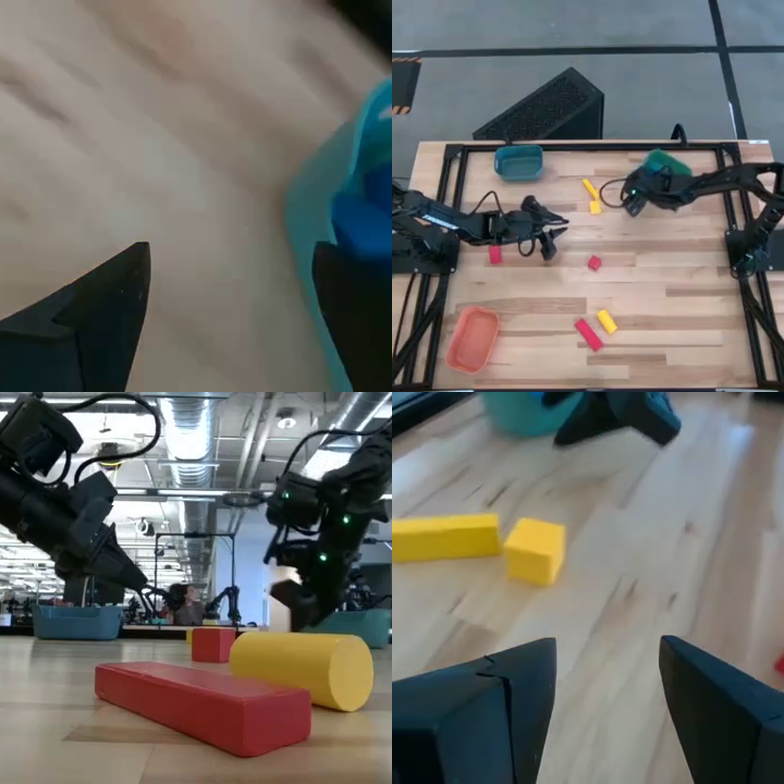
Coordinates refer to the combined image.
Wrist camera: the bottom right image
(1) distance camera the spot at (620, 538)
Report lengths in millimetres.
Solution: 266
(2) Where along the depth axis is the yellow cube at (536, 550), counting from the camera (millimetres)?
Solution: 209
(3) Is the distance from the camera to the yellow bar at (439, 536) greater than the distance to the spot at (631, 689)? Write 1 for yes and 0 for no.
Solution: 1
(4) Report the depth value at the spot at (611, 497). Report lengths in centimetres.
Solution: 30.1
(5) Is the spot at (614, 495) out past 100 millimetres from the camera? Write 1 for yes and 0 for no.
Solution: 1
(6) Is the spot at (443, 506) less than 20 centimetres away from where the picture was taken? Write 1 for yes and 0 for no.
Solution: 0
